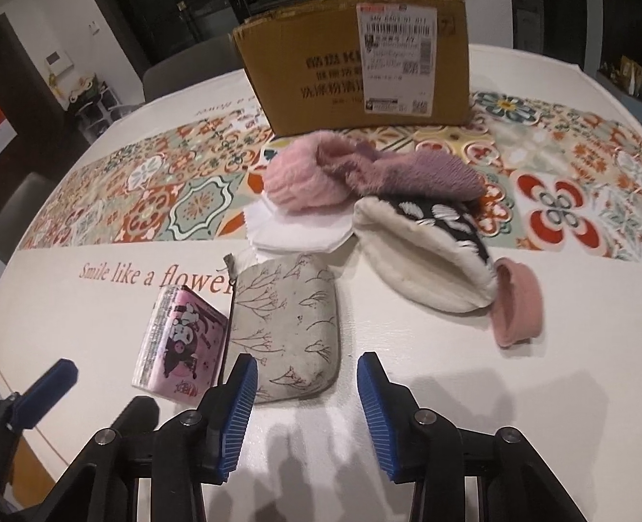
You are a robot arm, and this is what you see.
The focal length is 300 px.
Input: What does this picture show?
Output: Two dark grippers with blue fingertips face a table holding a patterned pouch, a small pink pack, some soft fabric items and a cardboard box.
Input: In this picture, how far from the camera is the point seen at (423, 259)? A rough figure will do. Say it as you would aloud.
Output: Seven inches.
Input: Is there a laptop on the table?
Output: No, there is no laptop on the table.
Input: How far is the point seen at (360, 65) from where the picture was taken? A rough figure will do. Say it as you would aloud.
Output: Ten inches.
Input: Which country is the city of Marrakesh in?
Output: Marrakesh is in Morocco.
Input: Between the pink tissue pack seen at (182, 341) and the point seen at (297, 229), which is nearer the lens?
Output: The pink tissue pack.
Input: Does the purple fluffy sock seen at (423, 174) lie beyond 10 inches of the camera? True or false?
Output: False.
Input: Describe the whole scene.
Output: A white table with a colourful tile-patterned band holds a cardboard box with a shipping label, a pile of soft pink, purple and cream items, a pouch and a small pink pack. Black grippers with blue fingertips reach in from the near edge. Dark chairs and a pale wall can be seen behind the table.
